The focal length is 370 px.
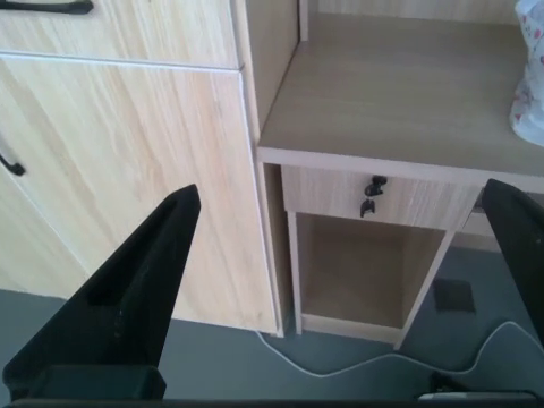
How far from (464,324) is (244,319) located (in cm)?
62.3

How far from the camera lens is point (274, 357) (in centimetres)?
99.4

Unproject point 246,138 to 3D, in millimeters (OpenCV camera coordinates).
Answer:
(-32, -87, 505)

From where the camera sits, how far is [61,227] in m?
0.761

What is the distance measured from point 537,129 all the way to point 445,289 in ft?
2.322

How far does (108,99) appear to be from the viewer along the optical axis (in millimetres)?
503

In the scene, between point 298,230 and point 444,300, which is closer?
point 298,230

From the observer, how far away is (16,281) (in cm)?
101.9

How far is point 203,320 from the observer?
971mm

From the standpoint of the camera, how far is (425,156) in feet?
1.581

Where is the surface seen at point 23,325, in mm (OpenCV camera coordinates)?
(-691, 342, 1086)

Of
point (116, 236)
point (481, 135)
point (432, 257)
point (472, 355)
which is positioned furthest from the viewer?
point (472, 355)

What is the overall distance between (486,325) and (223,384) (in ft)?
2.449

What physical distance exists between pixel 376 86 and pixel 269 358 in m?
0.752

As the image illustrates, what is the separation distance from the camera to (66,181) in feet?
2.132

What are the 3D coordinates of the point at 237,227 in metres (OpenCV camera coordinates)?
(-0.057, 0.042, 0.652)

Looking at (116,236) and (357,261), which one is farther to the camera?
(357,261)

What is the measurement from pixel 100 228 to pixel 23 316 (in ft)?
1.939

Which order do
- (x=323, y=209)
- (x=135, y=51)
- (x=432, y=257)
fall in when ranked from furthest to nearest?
(x=432, y=257), (x=323, y=209), (x=135, y=51)

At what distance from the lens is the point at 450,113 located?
53.9 centimetres

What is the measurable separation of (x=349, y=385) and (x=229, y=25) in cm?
89.3

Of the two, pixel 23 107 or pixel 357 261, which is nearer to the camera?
pixel 23 107

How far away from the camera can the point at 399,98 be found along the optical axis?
0.572 m
